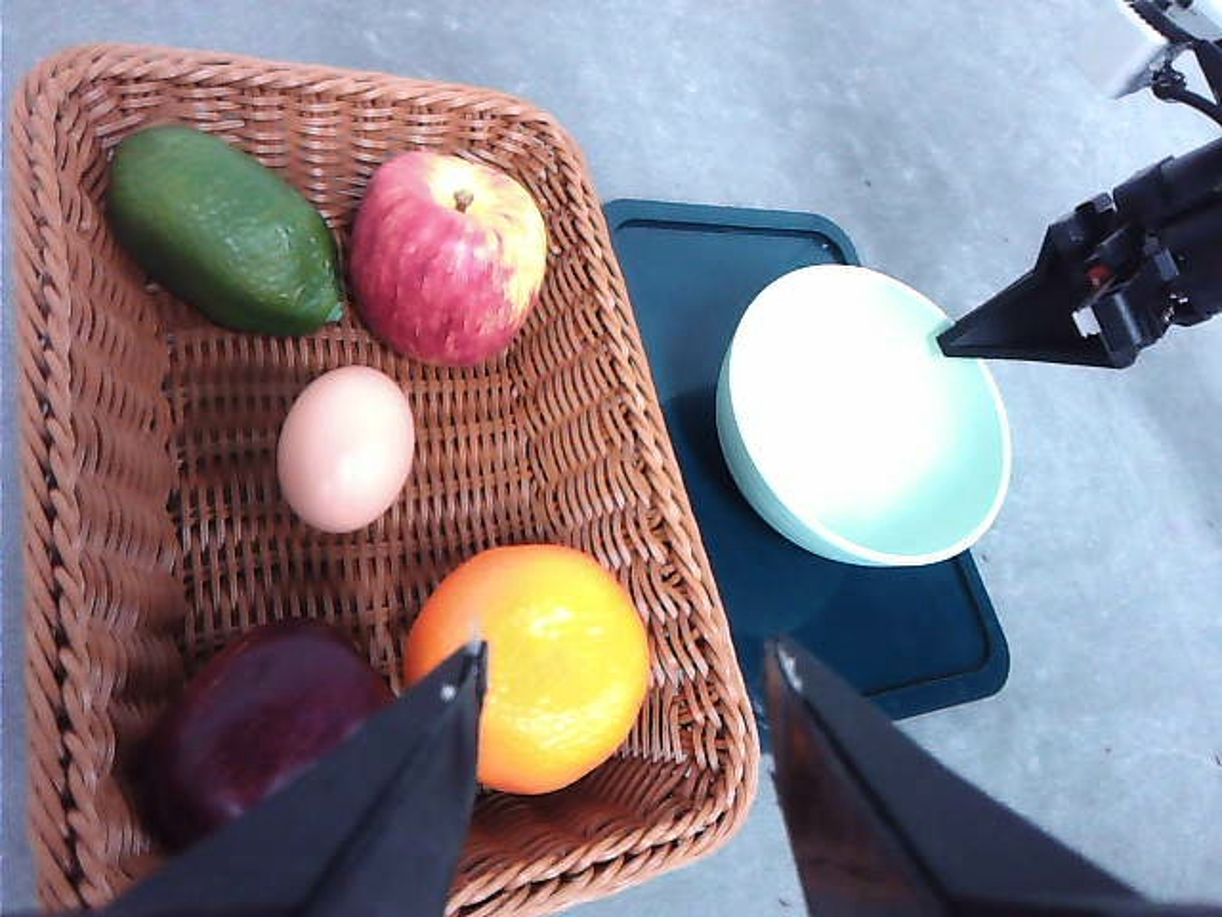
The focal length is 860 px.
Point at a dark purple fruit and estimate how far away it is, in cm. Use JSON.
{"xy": [277, 698], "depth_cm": 22.9}
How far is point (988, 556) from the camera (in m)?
0.458
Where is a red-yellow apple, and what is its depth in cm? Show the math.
Position in the image: (447, 234)
Edges: (413, 356), (477, 164)
Apparent size = sqrt((477 - 413)^2 + (356 - 164)^2) = 202 px
Real size: about 7.6 cm
Depth = focal length * real size / apparent size = 860 * 7.6 / 202 = 32.4 cm
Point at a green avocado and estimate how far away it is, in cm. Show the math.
Position in the image: (210, 220)
Edges: (181, 297), (271, 173)
Apparent size = sqrt((271 - 181)^2 + (297 - 173)^2) = 153 px
Real size: about 5.3 cm
Depth = focal length * real size / apparent size = 860 * 5.3 / 153 = 29.8 cm
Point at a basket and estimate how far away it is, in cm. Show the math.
Position in the image: (163, 539)
Edges: (23, 488), (676, 468)
Apparent size = sqrt((676 - 23)^2 + (488 - 468)^2) = 653 px
Real size: about 19.7 cm
Depth = focal length * real size / apparent size = 860 * 19.7 / 653 = 25.9 cm
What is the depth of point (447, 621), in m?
0.266
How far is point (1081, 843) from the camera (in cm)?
40.3
